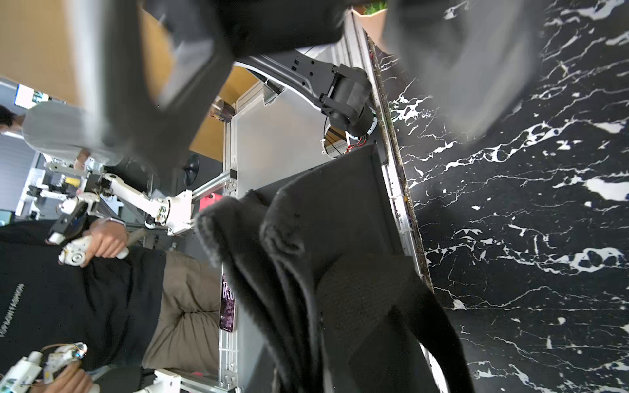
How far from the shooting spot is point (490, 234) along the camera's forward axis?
0.328 m

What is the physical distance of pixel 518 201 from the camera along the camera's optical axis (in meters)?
0.316

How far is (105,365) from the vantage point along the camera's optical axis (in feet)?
2.402

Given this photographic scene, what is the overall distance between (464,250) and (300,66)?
38.3 centimetres

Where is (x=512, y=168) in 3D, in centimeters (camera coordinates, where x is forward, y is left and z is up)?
(32.7, -30.9, 4.3)

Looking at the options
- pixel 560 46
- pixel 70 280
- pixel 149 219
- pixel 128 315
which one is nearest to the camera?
pixel 560 46

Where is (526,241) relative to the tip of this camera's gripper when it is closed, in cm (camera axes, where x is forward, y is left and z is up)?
(20.8, -30.5, -0.4)

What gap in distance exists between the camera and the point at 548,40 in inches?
12.99

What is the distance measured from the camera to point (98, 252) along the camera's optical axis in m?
0.680

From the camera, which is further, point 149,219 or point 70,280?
point 149,219

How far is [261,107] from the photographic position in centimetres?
76.4

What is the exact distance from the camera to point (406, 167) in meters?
0.422

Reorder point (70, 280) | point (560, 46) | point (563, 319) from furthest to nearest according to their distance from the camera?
point (70, 280), point (560, 46), point (563, 319)

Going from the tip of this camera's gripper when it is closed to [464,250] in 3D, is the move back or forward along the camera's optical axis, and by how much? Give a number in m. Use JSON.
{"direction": "forward", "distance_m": 0.249}

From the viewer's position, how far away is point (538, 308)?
0.285 metres

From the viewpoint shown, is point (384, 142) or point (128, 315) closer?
point (384, 142)

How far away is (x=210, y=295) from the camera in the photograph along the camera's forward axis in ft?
2.865

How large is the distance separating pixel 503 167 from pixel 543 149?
0.048 meters

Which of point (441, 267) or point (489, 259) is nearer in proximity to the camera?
point (489, 259)

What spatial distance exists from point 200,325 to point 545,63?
1.098 meters

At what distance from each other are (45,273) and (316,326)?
0.964m

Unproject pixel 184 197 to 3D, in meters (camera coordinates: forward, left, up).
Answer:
(0.885, 0.484, 0.008)

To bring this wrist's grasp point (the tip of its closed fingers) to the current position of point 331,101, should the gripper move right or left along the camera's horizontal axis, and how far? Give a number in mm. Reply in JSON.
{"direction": "right", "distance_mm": 43}

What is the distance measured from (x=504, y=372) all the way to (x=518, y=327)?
0.060 meters

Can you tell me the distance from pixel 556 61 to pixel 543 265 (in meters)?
0.275

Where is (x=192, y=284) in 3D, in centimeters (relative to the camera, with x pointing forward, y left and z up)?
(85.8, 44.0, -31.0)

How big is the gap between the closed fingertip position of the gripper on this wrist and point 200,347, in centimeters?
88.8
